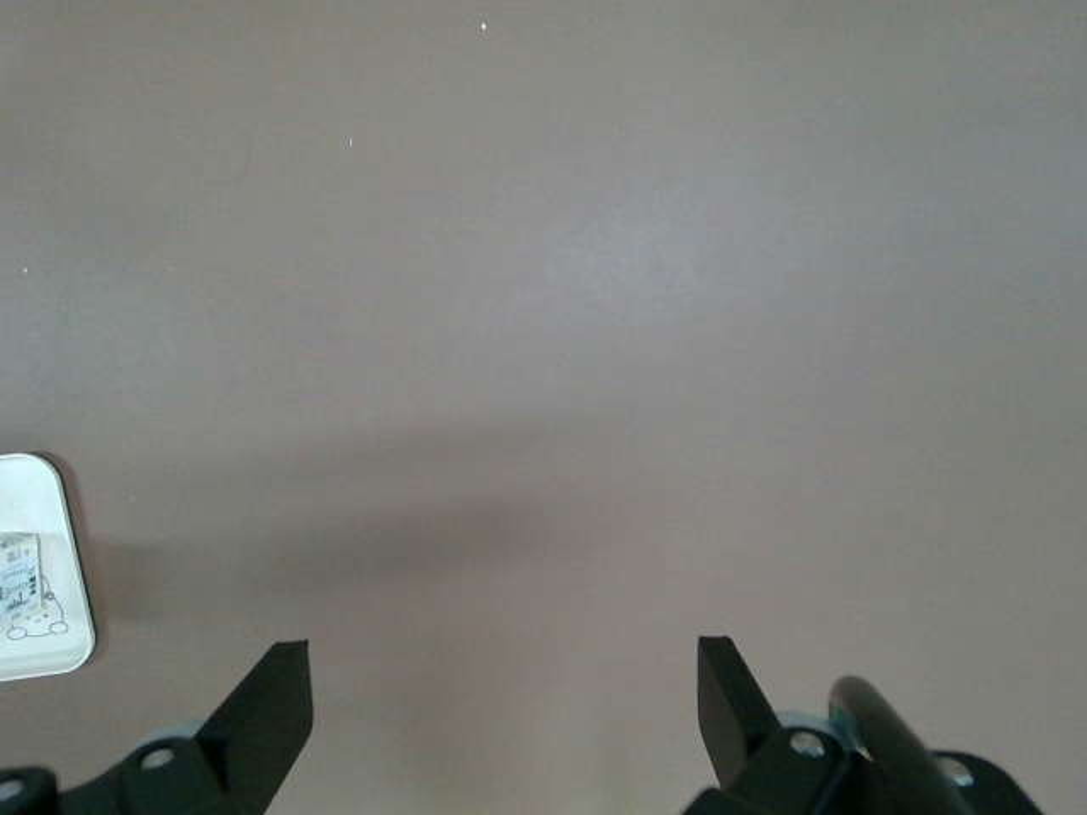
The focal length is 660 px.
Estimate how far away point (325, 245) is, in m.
0.60
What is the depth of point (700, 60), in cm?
57.9
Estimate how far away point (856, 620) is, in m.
0.64
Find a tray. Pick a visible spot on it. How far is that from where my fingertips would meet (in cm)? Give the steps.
Where the fingertips would meet: at (504, 649), depth ≈ 16.4 cm
Tray: at (45, 637), depth ≈ 63.9 cm
Ahead = object depth - fingertip depth = 63.9 - 16.4 = 47.5 cm
Right of the fingertips ≈ -48.3 cm
Down from the fingertips ≈ 16.4 cm
Total distance = √(ahead² + right² + down²) = √(47.5² + (-48.3)² + 16.4²) = 69.7 cm
